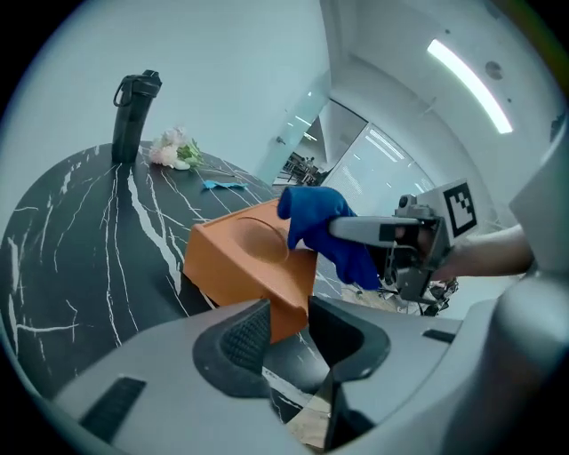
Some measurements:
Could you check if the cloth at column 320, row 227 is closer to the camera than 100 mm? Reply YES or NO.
NO.
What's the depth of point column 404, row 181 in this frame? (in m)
2.018 m.
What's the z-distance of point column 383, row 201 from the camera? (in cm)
227.3 cm.
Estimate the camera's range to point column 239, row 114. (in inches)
41.8 in.
